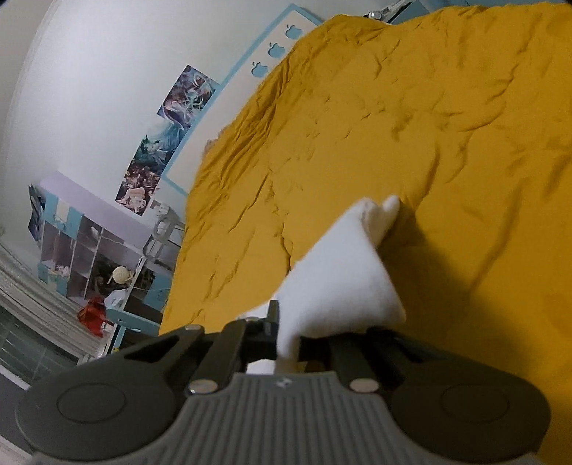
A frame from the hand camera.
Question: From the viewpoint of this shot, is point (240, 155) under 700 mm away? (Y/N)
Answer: N

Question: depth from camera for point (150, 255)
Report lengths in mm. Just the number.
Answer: 1898

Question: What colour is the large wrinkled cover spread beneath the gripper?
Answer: The cover is mustard yellow.

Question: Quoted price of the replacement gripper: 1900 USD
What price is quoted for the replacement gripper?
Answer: The quoted price is 1900 USD.

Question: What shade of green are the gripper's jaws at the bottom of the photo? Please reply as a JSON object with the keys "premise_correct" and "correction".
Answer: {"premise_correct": false, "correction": "The gripper's jaws are black, not green."}

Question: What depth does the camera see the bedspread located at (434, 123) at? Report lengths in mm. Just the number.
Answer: 337

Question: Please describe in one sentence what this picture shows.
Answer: A gripper holds a crumpled white piece of material above a wrinkled mustard-yellow cover, with shelves and colourful pictures in the background.

